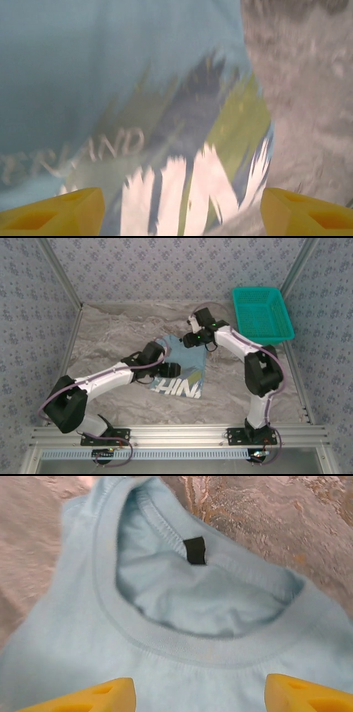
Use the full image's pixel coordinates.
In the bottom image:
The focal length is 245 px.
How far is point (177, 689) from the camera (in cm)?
16.6
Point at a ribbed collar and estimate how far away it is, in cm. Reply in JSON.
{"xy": [183, 641], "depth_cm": 16.3}
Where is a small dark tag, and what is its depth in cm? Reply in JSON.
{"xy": [195, 550], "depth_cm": 16.4}
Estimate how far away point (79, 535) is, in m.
0.183
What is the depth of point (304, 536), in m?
0.174
